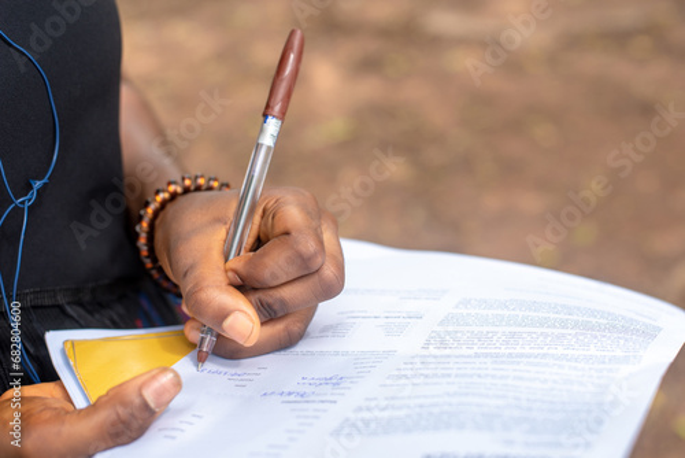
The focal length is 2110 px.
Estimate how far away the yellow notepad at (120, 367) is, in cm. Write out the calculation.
Endpoints: (77, 378), (182, 330)
Actual size ~ 5.1 cm
Size in the image = sqrt((182 - 77)**2 + (378 - 330)**2) = 115 px
Distance from the camera = focal length * actual size / size in the image = 2110 * 5.1 / 115 = 93.6 cm
